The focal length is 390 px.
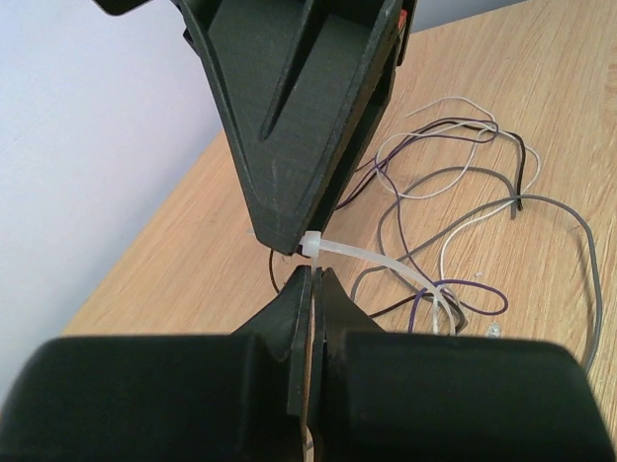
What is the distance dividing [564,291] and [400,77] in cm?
35.8

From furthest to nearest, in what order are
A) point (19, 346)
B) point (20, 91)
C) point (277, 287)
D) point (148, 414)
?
point (19, 346) → point (20, 91) → point (277, 287) → point (148, 414)

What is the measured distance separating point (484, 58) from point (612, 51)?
0.12 meters

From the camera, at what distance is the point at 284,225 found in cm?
11.3

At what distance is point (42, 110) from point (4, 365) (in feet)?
1.15

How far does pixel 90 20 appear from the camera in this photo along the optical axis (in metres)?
0.55

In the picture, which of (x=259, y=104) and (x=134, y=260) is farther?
(x=134, y=260)

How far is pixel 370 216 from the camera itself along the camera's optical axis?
14.61 inches

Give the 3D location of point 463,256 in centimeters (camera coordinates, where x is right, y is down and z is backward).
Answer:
(11.8, 1.9, -29.2)

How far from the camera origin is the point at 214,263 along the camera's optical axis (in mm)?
451

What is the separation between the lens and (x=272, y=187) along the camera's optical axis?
0.372 ft

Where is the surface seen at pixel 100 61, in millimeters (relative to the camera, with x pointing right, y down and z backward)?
(-308, -250, -570)

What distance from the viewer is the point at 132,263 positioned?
0.55 metres

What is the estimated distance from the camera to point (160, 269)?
502 mm

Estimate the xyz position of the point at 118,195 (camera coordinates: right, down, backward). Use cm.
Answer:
(-30.5, -5.6, -61.9)

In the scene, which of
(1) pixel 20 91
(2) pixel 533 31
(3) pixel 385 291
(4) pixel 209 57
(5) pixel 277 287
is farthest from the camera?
(1) pixel 20 91

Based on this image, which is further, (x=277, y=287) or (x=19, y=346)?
(x=19, y=346)

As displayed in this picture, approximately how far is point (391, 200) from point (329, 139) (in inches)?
10.54

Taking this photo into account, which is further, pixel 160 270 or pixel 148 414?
pixel 160 270

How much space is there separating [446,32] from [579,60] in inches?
8.16

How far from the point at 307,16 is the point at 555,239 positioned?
0.24 metres

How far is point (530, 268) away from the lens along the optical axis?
26.0 cm

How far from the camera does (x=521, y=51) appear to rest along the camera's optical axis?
16.25 inches
